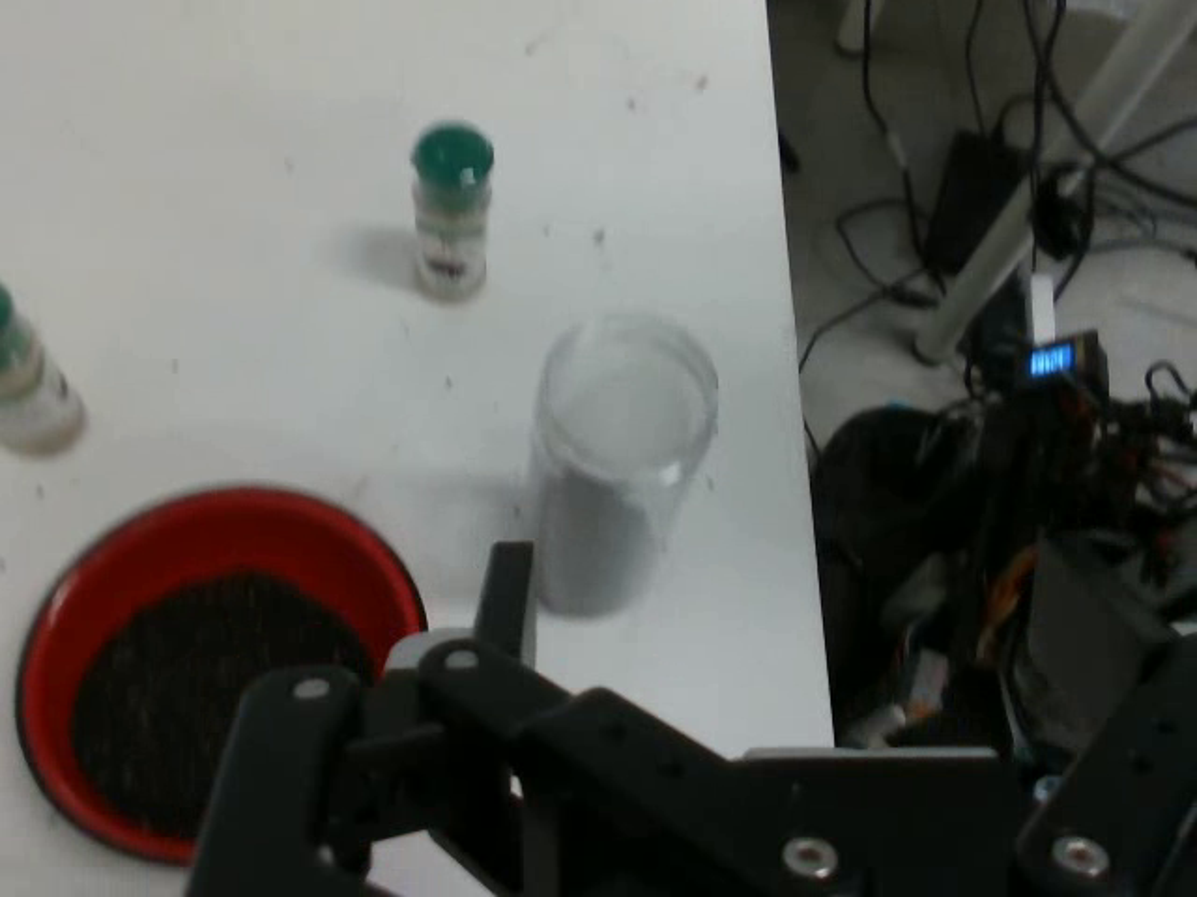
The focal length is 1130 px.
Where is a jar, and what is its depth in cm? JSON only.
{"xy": [618, 458], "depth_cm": 38.5}
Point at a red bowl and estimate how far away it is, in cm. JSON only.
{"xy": [206, 662], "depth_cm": 48.1}
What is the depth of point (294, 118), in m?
0.642
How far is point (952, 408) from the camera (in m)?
1.233
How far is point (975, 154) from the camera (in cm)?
136.5
